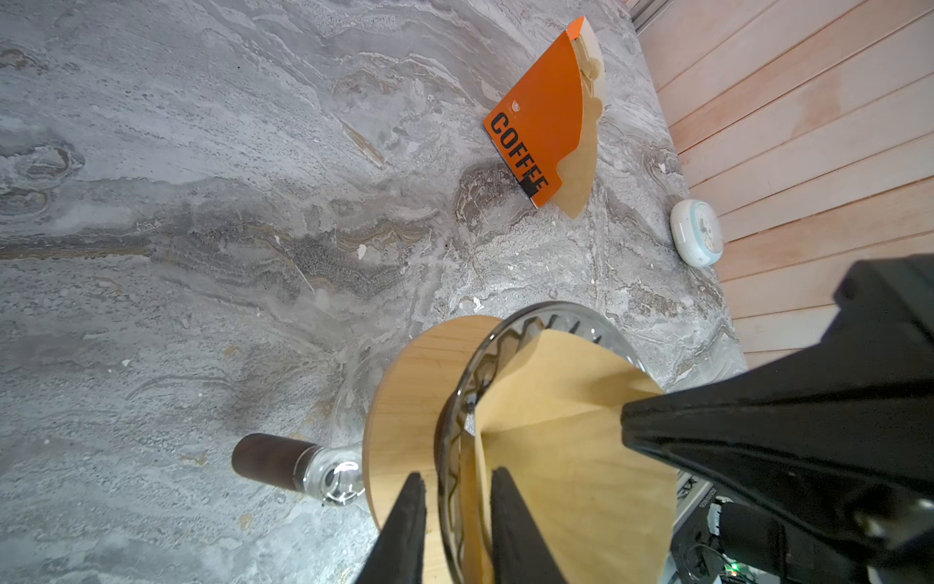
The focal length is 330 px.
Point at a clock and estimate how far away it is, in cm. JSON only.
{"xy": [696, 232], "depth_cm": 51.0}
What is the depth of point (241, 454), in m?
0.177
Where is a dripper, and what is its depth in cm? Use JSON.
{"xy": [458, 404], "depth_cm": 9.9}
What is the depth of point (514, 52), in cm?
42.8
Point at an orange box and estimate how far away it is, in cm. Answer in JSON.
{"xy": [535, 127], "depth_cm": 33.8}
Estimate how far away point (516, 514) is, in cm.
7.4
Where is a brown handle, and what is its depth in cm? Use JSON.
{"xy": [268, 458], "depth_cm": 16.3}
